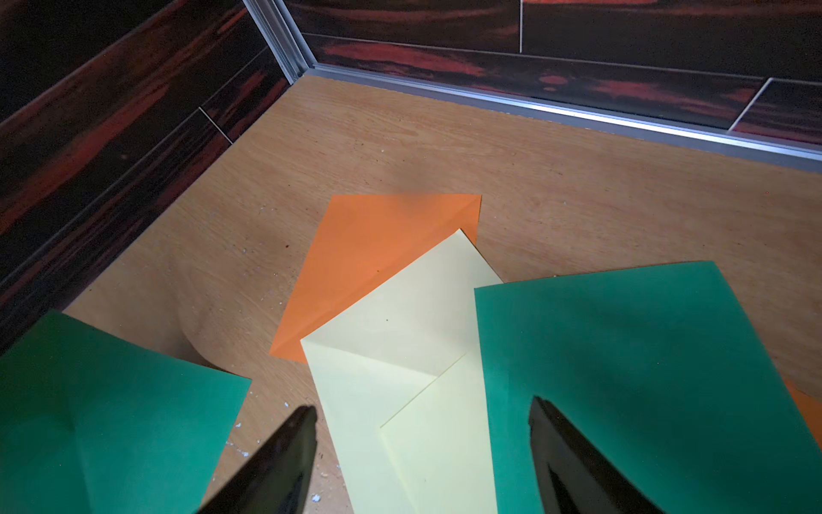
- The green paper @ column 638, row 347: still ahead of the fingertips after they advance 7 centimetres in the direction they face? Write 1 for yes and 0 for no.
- 1
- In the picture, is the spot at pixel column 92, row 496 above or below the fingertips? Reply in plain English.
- In the picture, the spot at pixel column 92, row 496 is below the fingertips.
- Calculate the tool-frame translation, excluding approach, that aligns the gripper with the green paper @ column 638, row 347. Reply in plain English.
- The sideways and vertical offset from the gripper's axis to the green paper @ column 638, row 347 is 16.3 centimetres to the right and 6.5 centimetres down.
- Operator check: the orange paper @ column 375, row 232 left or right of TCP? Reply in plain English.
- The orange paper @ column 375, row 232 lies to the gripper's left.
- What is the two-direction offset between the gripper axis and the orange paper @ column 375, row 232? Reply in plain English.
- To line the gripper up with the orange paper @ column 375, row 232 in its own frame, it should move 4.8 centimetres to the left and 3.6 centimetres down.
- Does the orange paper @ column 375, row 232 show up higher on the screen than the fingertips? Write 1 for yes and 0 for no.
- 1.
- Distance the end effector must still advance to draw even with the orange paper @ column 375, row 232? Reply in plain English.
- The orange paper @ column 375, row 232 lies ahead of the gripper tips, along the gripper axis, by 23.8 centimetres.
